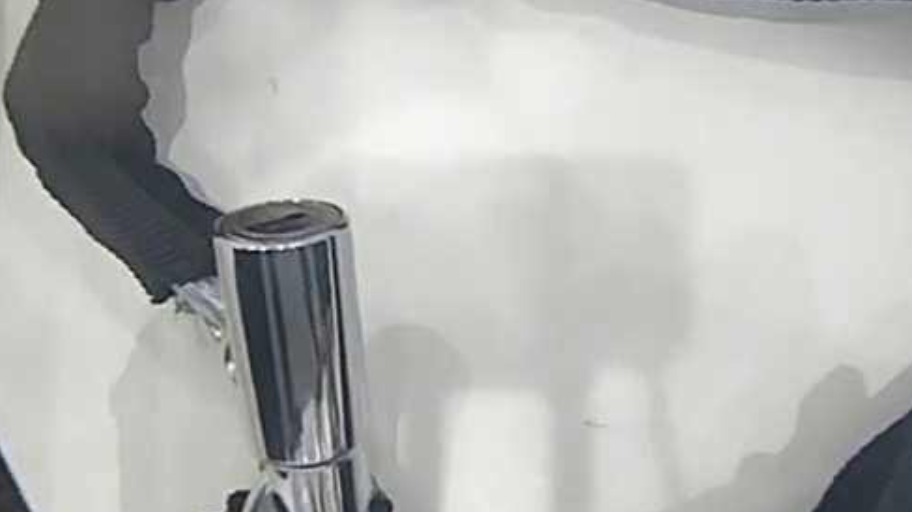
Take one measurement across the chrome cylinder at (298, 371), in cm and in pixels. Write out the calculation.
Actual span ≈ 1.8 cm
Edge pixels: (235, 378), (362, 365)
Apparent span = √((362 − 235)² + (378 − 365)²) = 128 px
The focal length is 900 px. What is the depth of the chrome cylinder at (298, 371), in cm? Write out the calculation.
Distance = focal length × actual span ÷ apparent span = 900 × 1.8 ÷ 128 = 12.7 cm
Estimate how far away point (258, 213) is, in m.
0.127
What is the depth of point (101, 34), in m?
0.145
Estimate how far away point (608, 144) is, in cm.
15.7
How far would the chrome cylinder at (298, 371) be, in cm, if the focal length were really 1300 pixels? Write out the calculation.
Distance = focal length × actual span ÷ apparent span = 1300 × 1.8 ÷ 128 = 18.3 cm
